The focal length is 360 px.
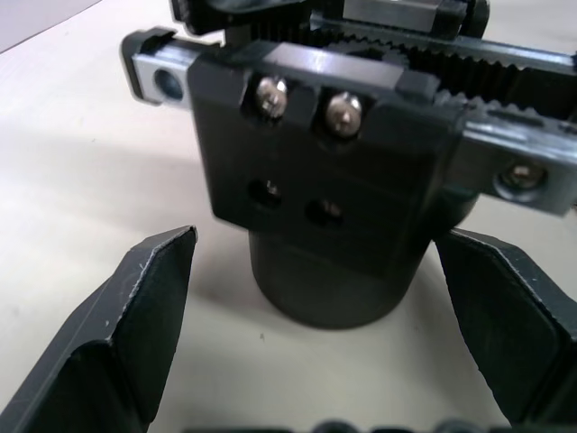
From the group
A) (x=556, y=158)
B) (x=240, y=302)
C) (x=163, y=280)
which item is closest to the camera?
(x=556, y=158)

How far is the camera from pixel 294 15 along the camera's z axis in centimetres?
6.7

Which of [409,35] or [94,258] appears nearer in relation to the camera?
[409,35]

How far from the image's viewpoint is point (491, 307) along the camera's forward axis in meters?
0.073

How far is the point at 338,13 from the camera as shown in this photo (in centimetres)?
7.1

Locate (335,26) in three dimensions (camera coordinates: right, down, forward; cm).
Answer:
(0.9, -3.7, 7.0)

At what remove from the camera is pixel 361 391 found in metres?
0.082

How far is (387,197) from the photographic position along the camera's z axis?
0.178 ft

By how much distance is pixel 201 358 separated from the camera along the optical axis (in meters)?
0.086

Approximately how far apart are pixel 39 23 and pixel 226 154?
27.2cm

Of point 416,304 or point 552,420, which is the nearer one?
point 552,420

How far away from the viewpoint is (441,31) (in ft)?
0.219

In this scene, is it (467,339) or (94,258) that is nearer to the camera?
(467,339)

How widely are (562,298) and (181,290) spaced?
0.260 ft

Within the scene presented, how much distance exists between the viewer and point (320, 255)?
0.065 metres

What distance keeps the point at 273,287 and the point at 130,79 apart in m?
0.058

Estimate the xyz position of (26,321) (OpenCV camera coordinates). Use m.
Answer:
(-0.069, 0.028, 0.093)

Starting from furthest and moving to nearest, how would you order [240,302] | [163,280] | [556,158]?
[240,302] → [163,280] → [556,158]

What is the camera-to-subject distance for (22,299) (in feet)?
0.319

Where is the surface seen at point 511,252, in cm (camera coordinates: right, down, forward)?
(4.6, 0.7, 7.2)

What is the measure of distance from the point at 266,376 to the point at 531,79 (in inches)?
3.21

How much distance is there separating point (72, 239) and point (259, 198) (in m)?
0.080

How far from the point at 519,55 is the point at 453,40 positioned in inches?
0.47
